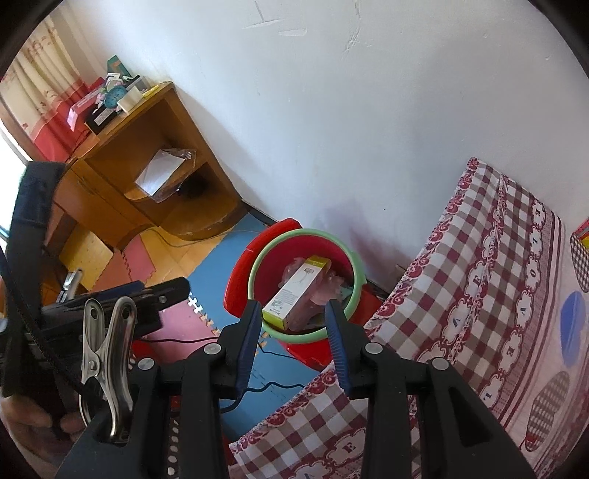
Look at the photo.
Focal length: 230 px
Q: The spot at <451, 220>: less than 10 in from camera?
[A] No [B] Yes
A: [B] Yes
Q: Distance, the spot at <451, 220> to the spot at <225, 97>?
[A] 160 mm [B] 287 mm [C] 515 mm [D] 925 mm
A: [C] 515 mm
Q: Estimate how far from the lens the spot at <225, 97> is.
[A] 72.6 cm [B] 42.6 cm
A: [B] 42.6 cm
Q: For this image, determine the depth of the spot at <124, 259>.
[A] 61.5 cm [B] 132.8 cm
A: [B] 132.8 cm
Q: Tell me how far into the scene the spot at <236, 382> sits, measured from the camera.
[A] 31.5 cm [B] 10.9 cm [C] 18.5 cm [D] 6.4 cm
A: [D] 6.4 cm
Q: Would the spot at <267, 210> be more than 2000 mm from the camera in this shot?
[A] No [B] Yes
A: [A] No
